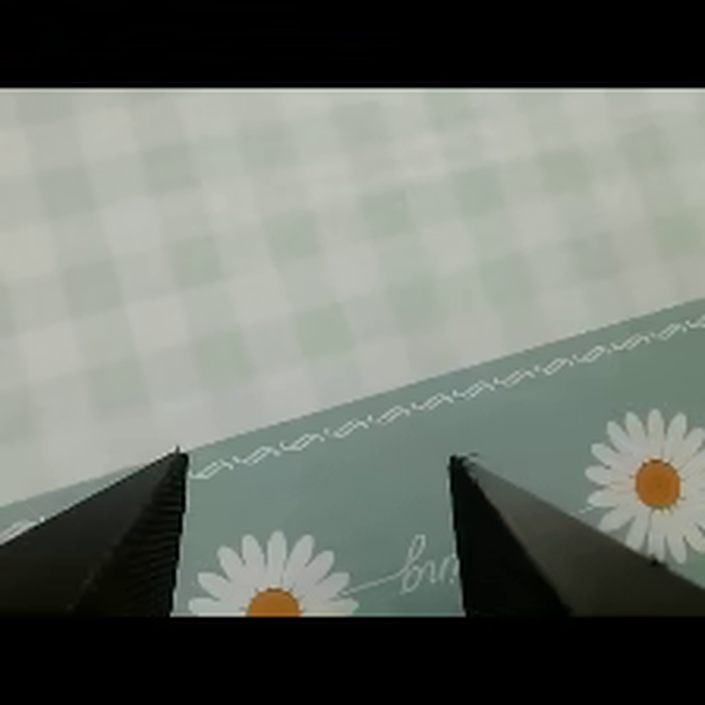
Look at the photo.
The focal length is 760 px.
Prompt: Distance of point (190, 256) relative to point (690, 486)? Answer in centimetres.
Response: approx. 42 cm

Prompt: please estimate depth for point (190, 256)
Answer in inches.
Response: approx. 22 in

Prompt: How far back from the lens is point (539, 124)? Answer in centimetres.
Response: approx. 62 cm

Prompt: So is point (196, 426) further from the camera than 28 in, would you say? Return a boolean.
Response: false

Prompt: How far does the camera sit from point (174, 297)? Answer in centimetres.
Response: approx. 56 cm

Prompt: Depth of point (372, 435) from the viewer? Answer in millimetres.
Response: approx. 559 mm

